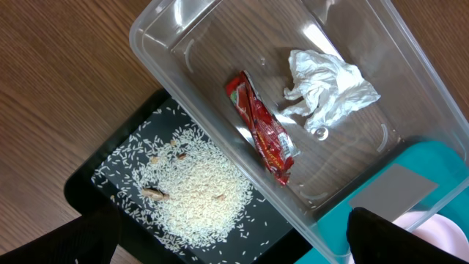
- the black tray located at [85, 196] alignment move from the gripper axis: left by 7 inches, down by 5 inches
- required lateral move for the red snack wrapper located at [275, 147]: right
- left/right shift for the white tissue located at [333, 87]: right by 4 inches
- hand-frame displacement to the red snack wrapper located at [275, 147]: right by 2 inches, down by 3 inches, forward by 7 inches
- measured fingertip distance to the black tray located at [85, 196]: 11 inches
